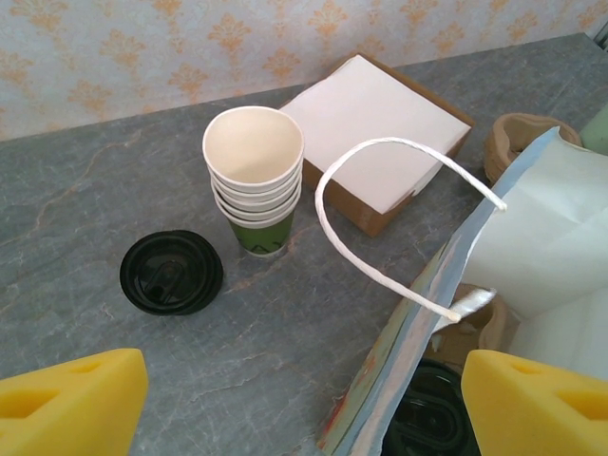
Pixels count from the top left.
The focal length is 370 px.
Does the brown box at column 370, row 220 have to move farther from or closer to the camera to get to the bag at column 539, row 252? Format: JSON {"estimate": "closer"}
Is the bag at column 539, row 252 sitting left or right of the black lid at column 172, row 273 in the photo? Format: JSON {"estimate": "right"}
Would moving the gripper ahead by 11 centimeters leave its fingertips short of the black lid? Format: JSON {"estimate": true}
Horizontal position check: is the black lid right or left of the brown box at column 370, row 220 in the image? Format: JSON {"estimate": "left"}
